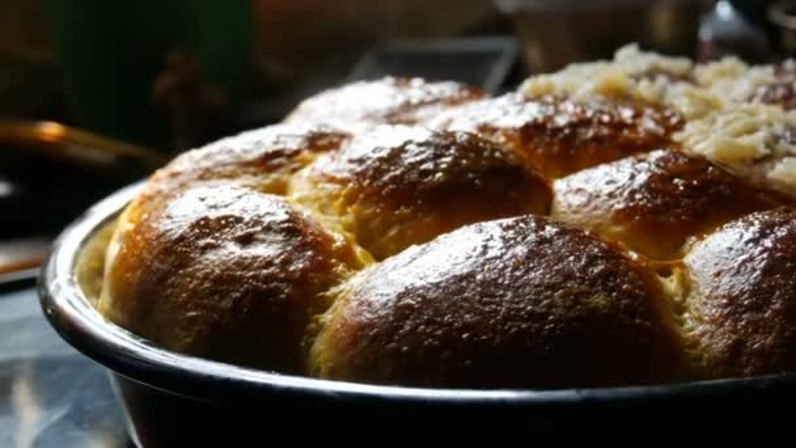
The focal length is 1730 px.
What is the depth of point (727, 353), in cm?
41.0
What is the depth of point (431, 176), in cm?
45.8
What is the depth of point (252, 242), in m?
0.445
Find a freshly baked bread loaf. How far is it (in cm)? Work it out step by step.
Location: (503, 313)
Edge pixels: (325, 321), (670, 311)
Span in the image = √((670 − 325)² + (321 − 311)²) = 345 px
True span ≈ 8.3 cm
Distance = focal length × true span / span in the image = 1730 × 8.3 / 345 = 41.6 cm
